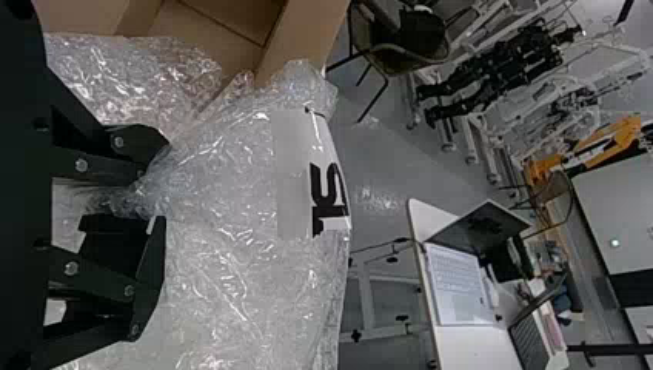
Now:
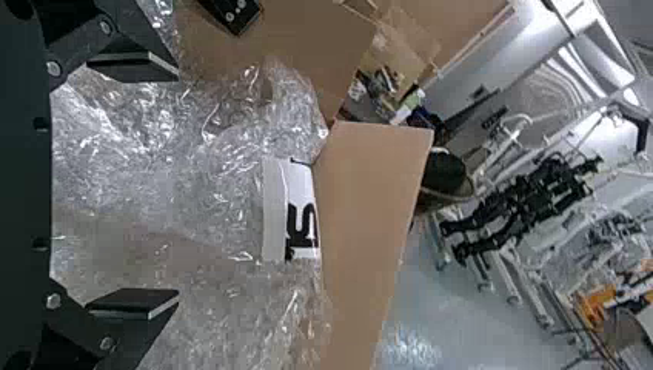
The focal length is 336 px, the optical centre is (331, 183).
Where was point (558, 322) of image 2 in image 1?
[505, 180]
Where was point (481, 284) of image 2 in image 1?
[445, 145]
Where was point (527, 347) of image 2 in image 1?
[473, 197]
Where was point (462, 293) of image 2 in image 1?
[427, 151]
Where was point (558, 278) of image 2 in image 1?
[517, 144]
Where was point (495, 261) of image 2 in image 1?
[462, 125]
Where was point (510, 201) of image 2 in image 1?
[485, 67]
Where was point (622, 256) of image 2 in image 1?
[578, 127]
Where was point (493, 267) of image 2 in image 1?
[460, 131]
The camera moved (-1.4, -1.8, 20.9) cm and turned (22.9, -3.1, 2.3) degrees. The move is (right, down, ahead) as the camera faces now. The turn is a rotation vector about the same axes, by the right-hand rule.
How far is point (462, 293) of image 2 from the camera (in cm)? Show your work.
In image 1: (427, 151)
Lens distortion: small
With the camera's turn undone = (427, 151) rotated by (-22.9, 3.1, -2.3) degrees = (453, 285)
Disparity in x = 453 - 462 = -9 px, too small to triangulate
Depth by eye ≈ 277.9 cm
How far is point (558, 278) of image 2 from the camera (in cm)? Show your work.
In image 1: (517, 144)
Lens distortion: small
With the camera's turn undone = (517, 144) rotated by (-22.9, 3.1, -2.3) degrees = (549, 274)
Disparity in x = 549 - 558 = -9 px, too small to triangulate
Depth by eye ≈ 443.9 cm
